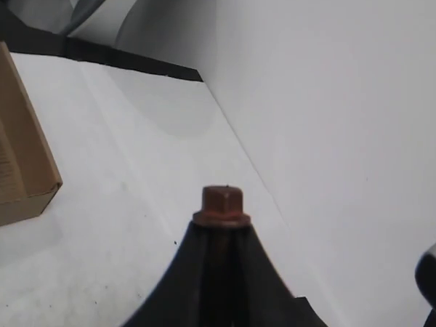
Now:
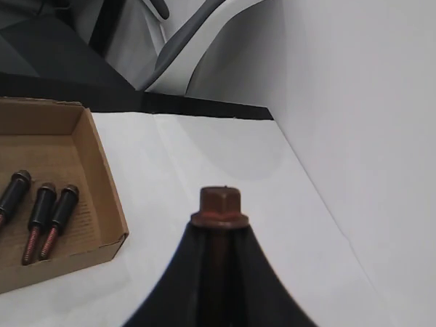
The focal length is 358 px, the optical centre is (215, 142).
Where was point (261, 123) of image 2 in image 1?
[192, 83]
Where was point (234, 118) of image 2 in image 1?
[166, 75]
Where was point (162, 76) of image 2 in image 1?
[87, 22]
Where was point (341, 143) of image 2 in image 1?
[269, 106]
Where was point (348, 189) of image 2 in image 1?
[274, 150]
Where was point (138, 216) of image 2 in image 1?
[68, 169]
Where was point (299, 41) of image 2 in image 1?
[232, 1]
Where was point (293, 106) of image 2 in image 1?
[224, 68]
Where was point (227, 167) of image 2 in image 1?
[162, 124]
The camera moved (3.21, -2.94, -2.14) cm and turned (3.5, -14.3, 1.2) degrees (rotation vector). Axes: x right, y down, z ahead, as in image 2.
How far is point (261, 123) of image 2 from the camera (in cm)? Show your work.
Same point in image 1: (192, 83)
Lens distortion: small
Without the rotation = (192, 83) rotated by (-3.5, 14.3, -1.2) degrees = (281, 104)
Shift in x = 281 − 261 = 20 px
Pixels from centre = 281 − 215 = 66 px
Depth = (focal length × move right − pixels from centre × move ahead) / shift = (358 × 3.21 − 66 × (-2.14)) / 20 = (1149.18 − (-141.24)) / 20 = 1290.42 / 20 = 64.5 cm
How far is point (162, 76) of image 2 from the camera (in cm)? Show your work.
Same point in image 1: (87, 22)
Lens distortion: small
Without the rotation = (87, 22) rotated by (-3.5, 14.3, -1.2) degrees = (181, 53)
Shift in y = 53 − 76 = -23 px
Pixels from centre = 53 − 142 = -89 px
Depth = (focal length × move down − pixels from centre × move ahead) / shift = (358 × (-2.94) − (-89) × (-2.14)) / (-23) = (-1052.52 − 190.46) / (-23) = -1242.98 / (-23) = 54.0 cm
